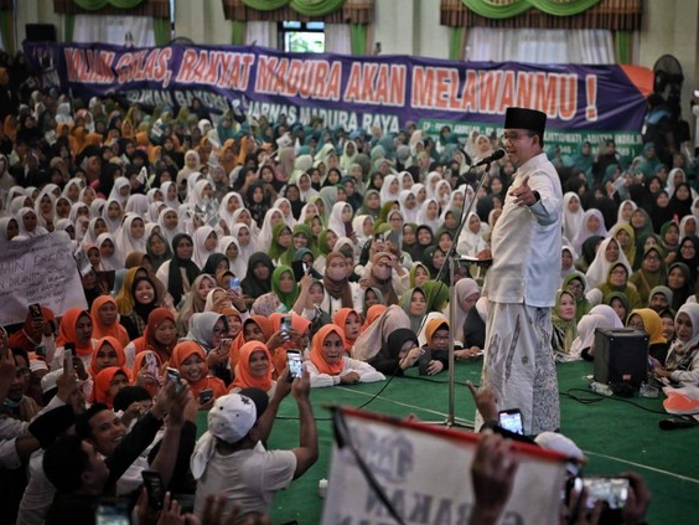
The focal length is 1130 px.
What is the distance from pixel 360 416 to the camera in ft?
8.93

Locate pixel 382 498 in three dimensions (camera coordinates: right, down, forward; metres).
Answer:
(0.08, 0.56, 2.69)

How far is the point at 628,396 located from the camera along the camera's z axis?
22.5 ft

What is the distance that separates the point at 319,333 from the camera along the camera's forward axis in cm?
744

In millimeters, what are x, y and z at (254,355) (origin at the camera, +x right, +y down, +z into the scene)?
(-557, 546, 6620)

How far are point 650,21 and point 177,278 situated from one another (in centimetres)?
1047

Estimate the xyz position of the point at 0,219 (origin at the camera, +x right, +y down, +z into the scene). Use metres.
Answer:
(-3.29, -0.41, 10.66)

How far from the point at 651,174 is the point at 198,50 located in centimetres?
798

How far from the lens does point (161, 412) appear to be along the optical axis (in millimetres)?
4316

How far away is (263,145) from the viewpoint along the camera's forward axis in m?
15.8

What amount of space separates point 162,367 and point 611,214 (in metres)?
6.97

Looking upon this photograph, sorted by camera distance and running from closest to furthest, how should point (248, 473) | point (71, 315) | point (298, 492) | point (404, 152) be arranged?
point (248, 473) → point (298, 492) → point (71, 315) → point (404, 152)

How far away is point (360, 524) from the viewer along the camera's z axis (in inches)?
108

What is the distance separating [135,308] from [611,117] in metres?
8.68

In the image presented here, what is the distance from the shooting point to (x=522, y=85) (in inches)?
606

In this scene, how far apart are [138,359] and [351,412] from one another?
3997mm

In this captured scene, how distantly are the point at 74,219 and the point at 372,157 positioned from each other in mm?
4752

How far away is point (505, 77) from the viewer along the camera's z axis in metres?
15.5

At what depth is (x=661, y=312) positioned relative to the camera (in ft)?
26.3

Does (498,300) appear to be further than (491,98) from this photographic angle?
No

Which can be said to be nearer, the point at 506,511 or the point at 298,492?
the point at 506,511

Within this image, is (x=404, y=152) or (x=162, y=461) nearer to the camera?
(x=162, y=461)

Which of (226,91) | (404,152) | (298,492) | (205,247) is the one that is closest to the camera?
(298,492)
